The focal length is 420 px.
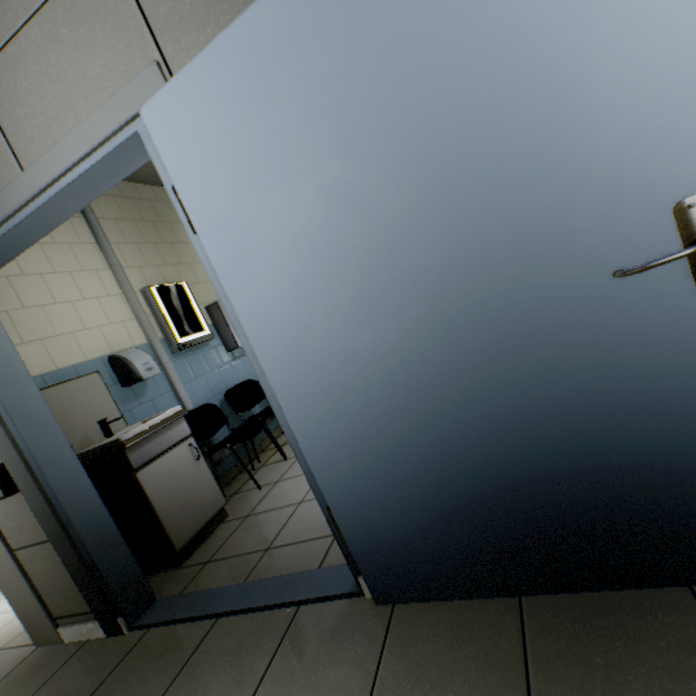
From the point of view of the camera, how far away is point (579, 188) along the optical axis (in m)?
1.03

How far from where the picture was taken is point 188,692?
1.68m

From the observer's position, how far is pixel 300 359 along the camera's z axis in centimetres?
147

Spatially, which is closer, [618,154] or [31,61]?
[618,154]

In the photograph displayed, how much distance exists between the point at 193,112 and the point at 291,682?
2007 millimetres

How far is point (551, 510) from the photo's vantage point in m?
1.27

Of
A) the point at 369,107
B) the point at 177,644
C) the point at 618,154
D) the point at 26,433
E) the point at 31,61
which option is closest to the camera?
the point at 618,154

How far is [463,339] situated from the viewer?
4.05 feet

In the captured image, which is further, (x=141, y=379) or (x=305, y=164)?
(x=141, y=379)

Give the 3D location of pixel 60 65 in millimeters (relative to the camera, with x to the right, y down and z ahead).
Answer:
(-1067, -1047, 1620)

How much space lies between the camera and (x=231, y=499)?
3734 mm

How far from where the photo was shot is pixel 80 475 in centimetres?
239

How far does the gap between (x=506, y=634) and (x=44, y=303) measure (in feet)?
12.1

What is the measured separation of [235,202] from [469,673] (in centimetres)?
166

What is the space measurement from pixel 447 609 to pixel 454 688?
0.30 m

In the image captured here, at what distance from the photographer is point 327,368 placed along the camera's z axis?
4.72ft

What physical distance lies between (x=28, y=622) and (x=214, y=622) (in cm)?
146

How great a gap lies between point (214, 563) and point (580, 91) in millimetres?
2975

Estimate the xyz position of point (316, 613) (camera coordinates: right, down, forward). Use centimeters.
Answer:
(-14, 117, 180)

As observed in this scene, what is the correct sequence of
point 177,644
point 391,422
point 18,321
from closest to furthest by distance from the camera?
point 391,422 < point 177,644 < point 18,321

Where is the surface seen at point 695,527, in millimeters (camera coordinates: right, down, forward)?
(971, 501, 1120)

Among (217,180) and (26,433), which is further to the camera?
(26,433)

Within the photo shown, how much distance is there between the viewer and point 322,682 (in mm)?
1442
